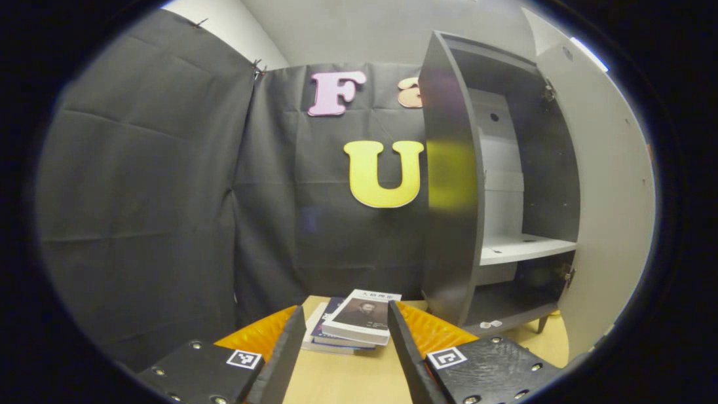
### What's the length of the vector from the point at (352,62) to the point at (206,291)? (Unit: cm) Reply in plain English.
distance from the point at (352,62) to the point at (206,291) is roughly 152.8 cm

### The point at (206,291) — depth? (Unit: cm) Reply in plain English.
From the lens, the point at (206,291) is about 59.4 cm away.

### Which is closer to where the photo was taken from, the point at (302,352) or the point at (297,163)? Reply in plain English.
Measured from the camera, the closer of the point at (302,352) and the point at (297,163) is the point at (302,352).

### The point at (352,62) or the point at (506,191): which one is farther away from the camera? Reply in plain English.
When the point at (352,62) and the point at (506,191) are compared by camera distance, the farther is the point at (352,62).

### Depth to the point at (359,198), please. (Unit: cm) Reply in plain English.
The point at (359,198) has a depth from the camera of 87.7 cm.

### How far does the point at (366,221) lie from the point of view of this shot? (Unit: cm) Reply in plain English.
In camera coordinates, the point at (366,221) has a depth of 87.6 cm.

